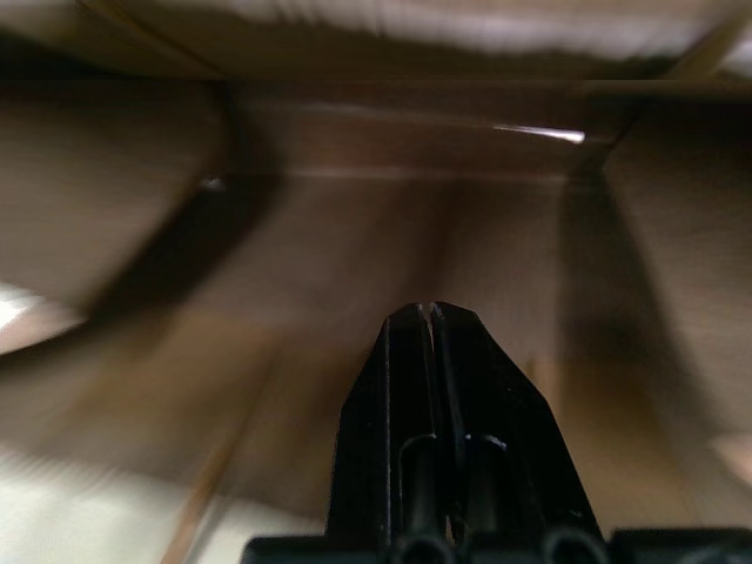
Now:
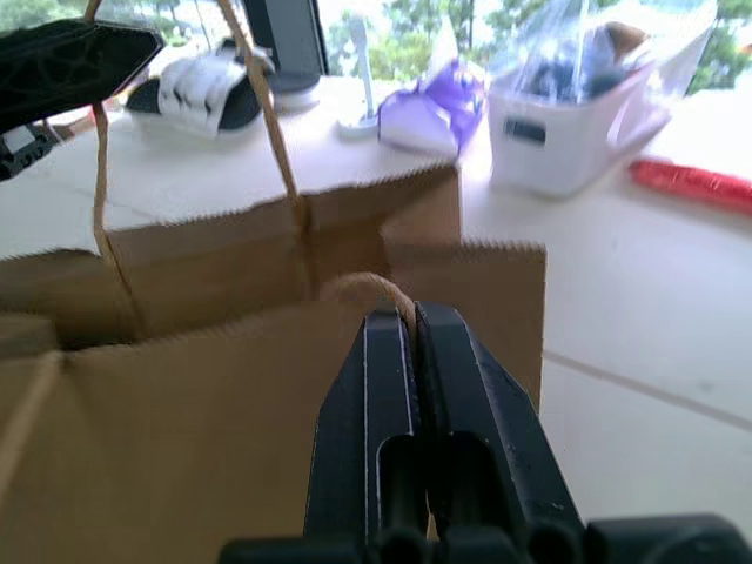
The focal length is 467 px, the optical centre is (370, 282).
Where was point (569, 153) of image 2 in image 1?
out of view
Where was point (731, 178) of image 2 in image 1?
out of view
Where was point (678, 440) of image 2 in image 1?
out of view
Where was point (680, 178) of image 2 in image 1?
out of view
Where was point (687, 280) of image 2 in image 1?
out of view
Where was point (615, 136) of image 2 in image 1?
out of view
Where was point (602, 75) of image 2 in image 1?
out of view
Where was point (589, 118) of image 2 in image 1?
out of view
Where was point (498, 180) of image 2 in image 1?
out of view
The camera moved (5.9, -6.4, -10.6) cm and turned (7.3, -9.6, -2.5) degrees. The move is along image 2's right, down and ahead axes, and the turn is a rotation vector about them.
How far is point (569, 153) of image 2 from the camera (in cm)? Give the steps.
Match in image 1: out of view, so can't triangulate
Depth by eye ~ 37.1 cm
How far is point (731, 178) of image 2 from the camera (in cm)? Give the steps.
Match in image 1: out of view, so can't triangulate
Depth by eye ~ 34.7 cm
